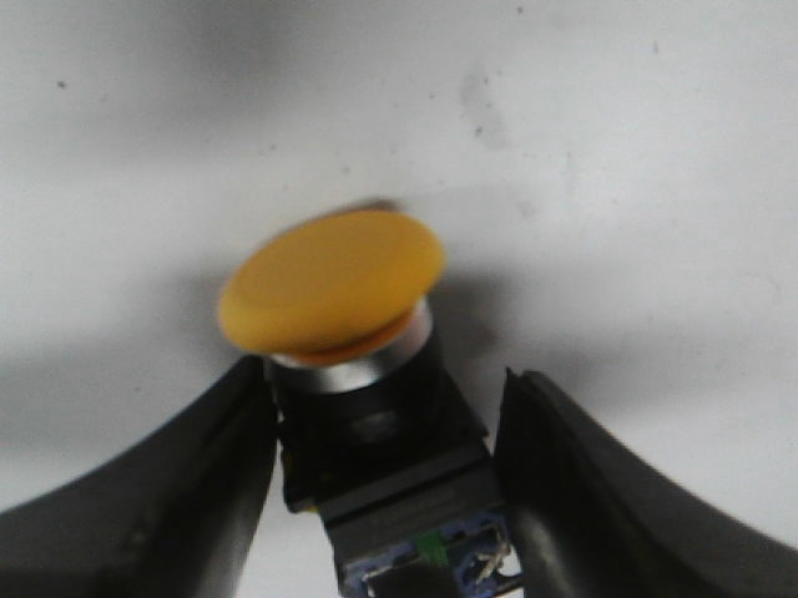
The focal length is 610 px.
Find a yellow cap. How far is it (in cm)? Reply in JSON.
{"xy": [331, 279], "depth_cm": 10.0}
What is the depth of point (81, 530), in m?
0.066
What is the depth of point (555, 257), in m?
0.130
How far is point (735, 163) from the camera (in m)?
0.131
